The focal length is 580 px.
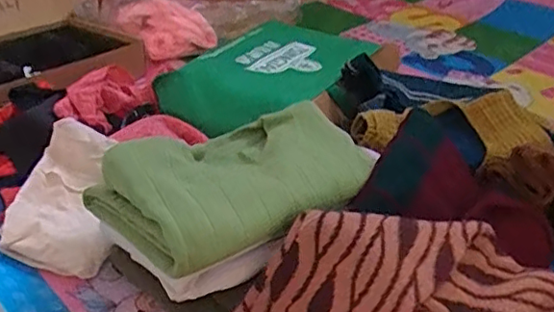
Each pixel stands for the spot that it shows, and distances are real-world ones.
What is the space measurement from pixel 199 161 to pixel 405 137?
27.8 centimetres

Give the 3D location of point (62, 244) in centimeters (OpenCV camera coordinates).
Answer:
(-27.3, 11.2, 73.8)

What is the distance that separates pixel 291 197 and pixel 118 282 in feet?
0.896

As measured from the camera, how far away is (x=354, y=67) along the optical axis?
1.038 meters

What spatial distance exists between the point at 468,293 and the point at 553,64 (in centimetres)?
103.7

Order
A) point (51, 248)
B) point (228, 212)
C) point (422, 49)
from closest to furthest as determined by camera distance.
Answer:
point (228, 212), point (51, 248), point (422, 49)

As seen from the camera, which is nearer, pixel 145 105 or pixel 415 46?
pixel 145 105

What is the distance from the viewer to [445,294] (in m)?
0.612

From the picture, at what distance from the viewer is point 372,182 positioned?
712mm

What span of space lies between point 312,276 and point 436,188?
234 millimetres

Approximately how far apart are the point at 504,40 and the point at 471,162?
75.9 centimetres

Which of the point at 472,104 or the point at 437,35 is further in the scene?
the point at 437,35

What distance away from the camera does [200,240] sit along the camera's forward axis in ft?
1.845

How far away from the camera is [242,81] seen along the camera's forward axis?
1.053 m

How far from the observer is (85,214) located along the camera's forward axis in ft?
2.660

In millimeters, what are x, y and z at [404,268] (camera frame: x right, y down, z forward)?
(130, 114, 588)

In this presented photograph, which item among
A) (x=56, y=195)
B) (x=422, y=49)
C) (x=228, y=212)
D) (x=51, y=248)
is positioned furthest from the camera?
(x=422, y=49)

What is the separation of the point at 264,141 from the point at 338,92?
0.969 ft

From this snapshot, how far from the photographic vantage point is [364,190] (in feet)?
2.299

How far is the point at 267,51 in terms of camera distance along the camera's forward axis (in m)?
1.130

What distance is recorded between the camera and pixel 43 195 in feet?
2.641

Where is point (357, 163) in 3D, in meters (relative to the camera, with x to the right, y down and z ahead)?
(0.100, 0.009, 0.719)

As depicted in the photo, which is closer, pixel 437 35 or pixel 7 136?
pixel 7 136
